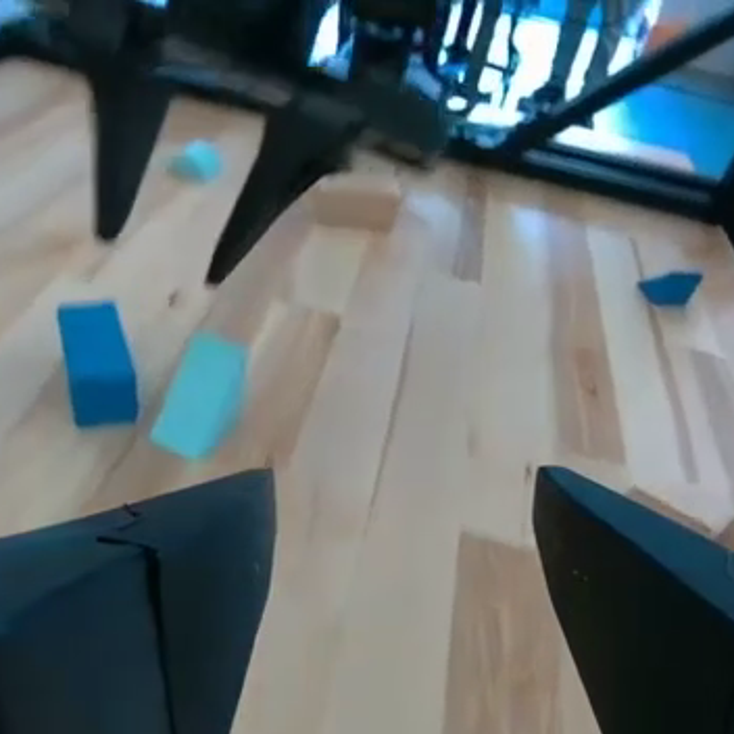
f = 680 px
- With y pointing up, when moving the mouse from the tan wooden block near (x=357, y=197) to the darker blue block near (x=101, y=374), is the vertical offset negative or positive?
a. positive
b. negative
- b
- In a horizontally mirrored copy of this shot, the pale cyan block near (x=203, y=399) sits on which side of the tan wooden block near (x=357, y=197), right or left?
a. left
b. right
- b
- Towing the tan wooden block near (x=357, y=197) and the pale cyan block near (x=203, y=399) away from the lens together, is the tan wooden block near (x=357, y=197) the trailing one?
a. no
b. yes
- a
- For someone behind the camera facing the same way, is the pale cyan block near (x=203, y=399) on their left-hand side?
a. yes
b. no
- a
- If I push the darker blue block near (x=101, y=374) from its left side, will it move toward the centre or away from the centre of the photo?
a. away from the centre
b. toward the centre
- b
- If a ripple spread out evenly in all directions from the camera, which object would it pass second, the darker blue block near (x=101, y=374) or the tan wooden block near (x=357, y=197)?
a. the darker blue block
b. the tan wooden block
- b
